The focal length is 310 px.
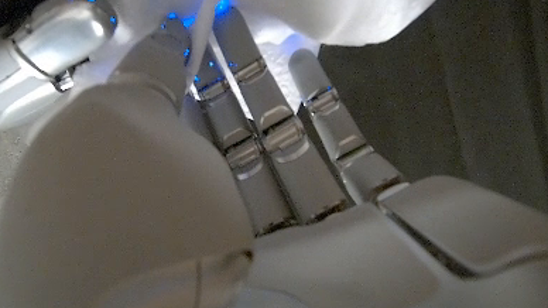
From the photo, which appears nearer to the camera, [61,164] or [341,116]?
[61,164]

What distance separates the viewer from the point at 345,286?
2.20 inches

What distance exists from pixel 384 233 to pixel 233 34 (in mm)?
81

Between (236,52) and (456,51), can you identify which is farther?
(456,51)

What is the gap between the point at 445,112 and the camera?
0.47 m

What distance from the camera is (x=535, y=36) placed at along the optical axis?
1.312 ft

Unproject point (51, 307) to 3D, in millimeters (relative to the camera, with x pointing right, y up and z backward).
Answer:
(-31, -20, -41)

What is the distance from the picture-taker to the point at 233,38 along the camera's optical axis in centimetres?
11.2

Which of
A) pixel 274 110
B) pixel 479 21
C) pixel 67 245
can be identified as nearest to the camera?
pixel 67 245

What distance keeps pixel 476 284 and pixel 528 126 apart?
0.47 m

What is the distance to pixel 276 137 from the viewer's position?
0.329 feet

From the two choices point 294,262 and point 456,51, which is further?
point 456,51

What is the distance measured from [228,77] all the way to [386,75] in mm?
429

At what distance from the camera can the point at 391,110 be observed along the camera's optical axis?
49.1 centimetres

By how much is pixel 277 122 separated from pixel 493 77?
17.16 inches

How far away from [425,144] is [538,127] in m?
0.12

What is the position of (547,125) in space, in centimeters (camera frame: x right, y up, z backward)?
(31.8, 3.2, -41.8)

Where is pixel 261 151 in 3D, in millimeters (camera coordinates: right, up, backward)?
(-4, 1, -102)

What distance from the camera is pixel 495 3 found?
41.2cm

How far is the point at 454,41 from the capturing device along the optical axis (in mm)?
445

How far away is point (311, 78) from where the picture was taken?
0.409ft

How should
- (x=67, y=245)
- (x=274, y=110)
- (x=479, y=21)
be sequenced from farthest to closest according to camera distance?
(x=479, y=21)
(x=274, y=110)
(x=67, y=245)

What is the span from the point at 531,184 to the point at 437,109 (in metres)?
0.14
